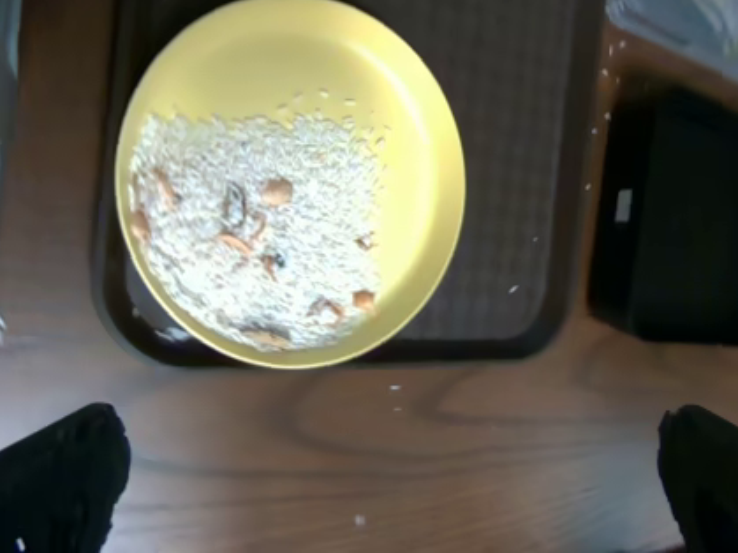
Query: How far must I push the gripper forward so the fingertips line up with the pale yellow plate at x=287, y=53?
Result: About 0.231 meters
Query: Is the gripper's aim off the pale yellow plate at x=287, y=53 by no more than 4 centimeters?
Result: Nope
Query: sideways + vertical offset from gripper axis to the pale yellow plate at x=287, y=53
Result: Left: 0.051 meters and up: 0.028 meters
